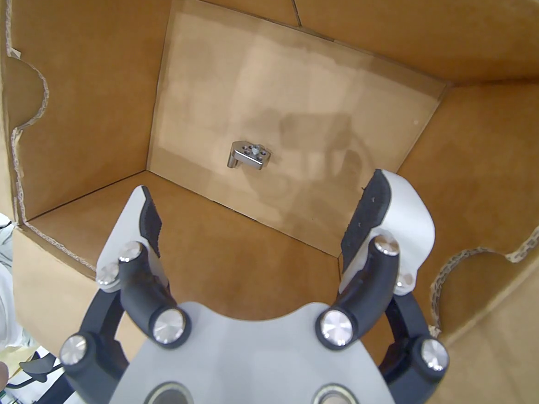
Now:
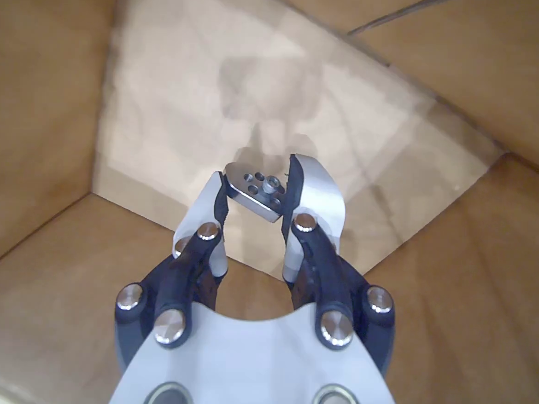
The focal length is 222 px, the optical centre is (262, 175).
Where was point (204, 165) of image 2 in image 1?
[221, 134]
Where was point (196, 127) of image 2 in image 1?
[214, 106]
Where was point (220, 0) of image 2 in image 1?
[222, 23]
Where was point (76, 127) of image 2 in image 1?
[140, 115]
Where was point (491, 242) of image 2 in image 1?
[439, 145]
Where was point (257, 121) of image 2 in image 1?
[253, 94]
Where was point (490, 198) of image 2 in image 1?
[440, 119]
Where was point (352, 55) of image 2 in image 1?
[305, 38]
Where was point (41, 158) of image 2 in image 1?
[118, 130]
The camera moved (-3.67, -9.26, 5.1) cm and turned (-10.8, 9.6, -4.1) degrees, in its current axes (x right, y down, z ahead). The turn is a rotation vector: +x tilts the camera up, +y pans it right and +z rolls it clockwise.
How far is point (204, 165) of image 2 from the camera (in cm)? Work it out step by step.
In image 1: (221, 134)
Lens distortion: small
Corrected for the turn = (221, 134) rotated by (10.8, -9.6, 4.1) degrees = (182, 81)
Disparity in y = 81 - 165 = -84 px
Pixels from centre = 81 - 175 = -94 px
Depth = (focal length * move down - pixels from centre * move ahead) / disparity = (222 * (-9.26) - (-94) * 5.1) / (-84) = (-2055.72 - (-479.4)) / (-84) = -1576.32 / (-84) = 18.8 cm
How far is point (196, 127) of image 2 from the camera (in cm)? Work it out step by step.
In image 1: (214, 106)
Lens distortion: small
Corrected for the turn = (214, 106) rotated by (10.8, -9.6, 4.1) degrees = (175, 46)
Disparity in y = 46 - 127 = -81 px
Pixels from centre = 46 - 175 = -129 px
Depth = (focal length * move down - pixels from centre * move ahead) / disparity = (222 * (-9.26) - (-129) * 5.1) / (-81) = (-2055.72 - (-657.9)) / (-81) = -1397.82 / (-81) = 17.3 cm
